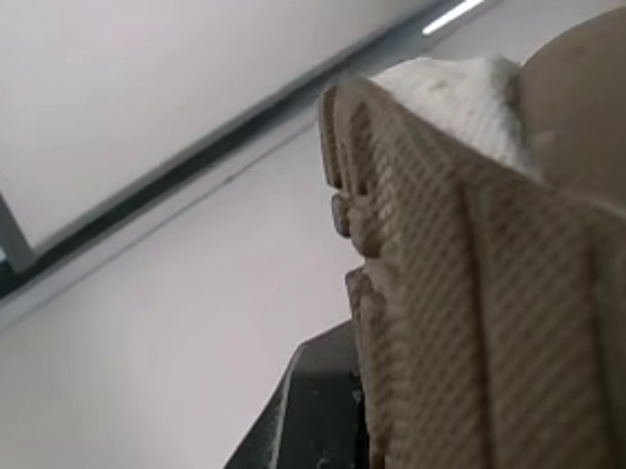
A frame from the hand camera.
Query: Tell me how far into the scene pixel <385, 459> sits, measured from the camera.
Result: 6.7 centimeters
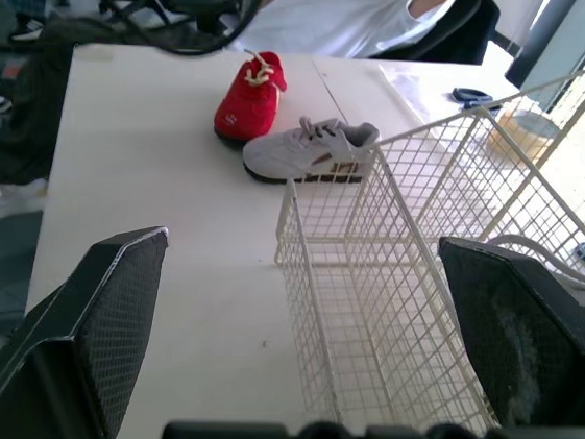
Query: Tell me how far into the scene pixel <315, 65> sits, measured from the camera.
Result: 71.3 centimeters
